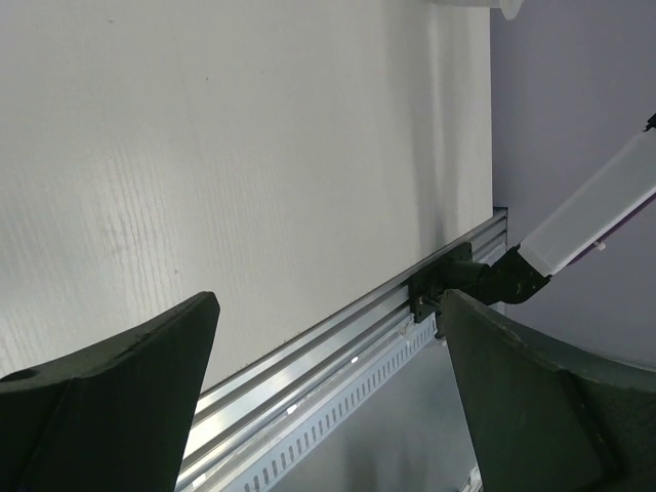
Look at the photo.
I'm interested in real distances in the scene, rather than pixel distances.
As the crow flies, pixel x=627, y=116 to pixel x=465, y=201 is 0.310 m.
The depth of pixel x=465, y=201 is 0.675 m.
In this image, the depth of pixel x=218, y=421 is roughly 0.329 m.
